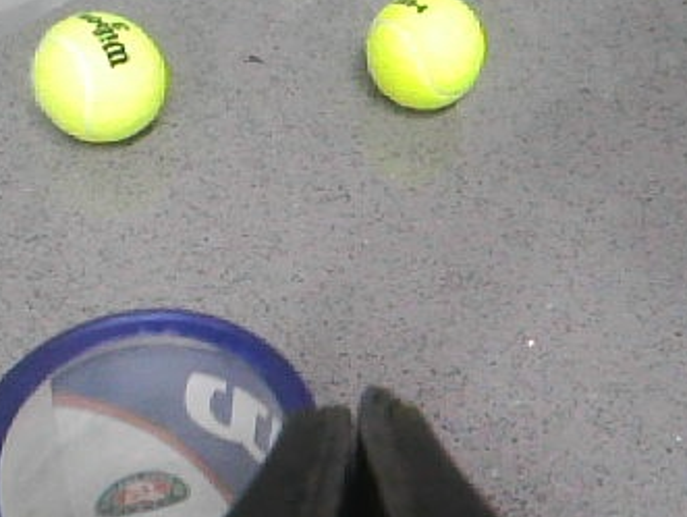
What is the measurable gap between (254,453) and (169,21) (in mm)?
418

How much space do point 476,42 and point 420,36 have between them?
1.33 inches

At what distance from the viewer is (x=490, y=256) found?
532 mm

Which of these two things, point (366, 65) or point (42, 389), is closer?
point (42, 389)

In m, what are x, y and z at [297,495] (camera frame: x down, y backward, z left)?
(0.022, -0.096, 0.004)

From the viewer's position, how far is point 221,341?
24.5cm

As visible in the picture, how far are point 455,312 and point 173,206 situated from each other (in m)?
0.156

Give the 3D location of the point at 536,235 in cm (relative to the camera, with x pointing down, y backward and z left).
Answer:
(-1.2, -54.3, -10.3)

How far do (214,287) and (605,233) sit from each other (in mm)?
212

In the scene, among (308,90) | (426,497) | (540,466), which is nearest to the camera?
(426,497)

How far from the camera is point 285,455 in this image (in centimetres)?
10.5

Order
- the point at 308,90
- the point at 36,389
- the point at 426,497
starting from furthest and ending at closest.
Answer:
1. the point at 308,90
2. the point at 36,389
3. the point at 426,497

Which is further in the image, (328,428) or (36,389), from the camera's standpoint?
(36,389)

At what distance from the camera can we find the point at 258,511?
9.2 centimetres

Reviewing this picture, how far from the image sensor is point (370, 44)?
56.9cm

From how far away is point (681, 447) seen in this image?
1.559 ft

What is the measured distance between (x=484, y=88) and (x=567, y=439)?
0.756ft

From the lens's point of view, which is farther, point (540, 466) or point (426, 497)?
point (540, 466)

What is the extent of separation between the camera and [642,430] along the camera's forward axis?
47.8 cm

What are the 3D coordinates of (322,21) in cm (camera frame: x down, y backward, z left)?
(-14.7, -63.0, 1.3)

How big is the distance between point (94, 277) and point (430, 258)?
0.169m

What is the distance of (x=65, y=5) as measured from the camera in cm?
61.6

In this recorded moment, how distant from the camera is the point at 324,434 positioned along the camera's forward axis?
0.362 ft
